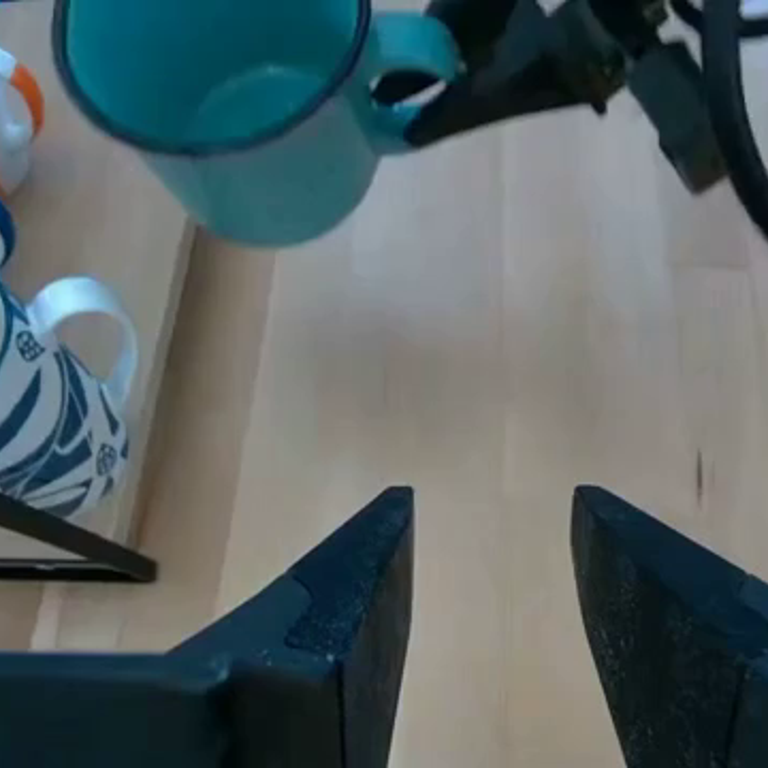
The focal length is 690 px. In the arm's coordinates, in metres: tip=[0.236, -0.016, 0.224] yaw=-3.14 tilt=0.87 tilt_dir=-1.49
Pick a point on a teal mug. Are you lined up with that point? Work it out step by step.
Teal mug: at (233, 107)
Where the gripper would land if lowered vertically: (496, 686)
Gap right in the image ≈ -0.095 m
Gap up in the image ≈ 0.195 m
Image right, in the arm's axes = (cos(yaw), sin(yaw)) = (cos(-3.14), sin(-3.14)) = (-1.000, -0.002)
Image up, in the arm's axes = (-sin(yaw), cos(yaw)) = (0.002, -1.000)
Move = gap right × image right + gap up × image up = -0.095 × (-1.000, -0.002) + 0.195 × (0.002, -1.000) = (0.095, -0.195) m
Target = tip + move = (0.236, -0.016) + (0.095, -0.195) = (0.331, -0.211) m
Distance to move = √(0.095² + (-0.195)²) = 0.217 m
Lined up (within 0.02 m)? 0.217 ≥ 0.02, so no
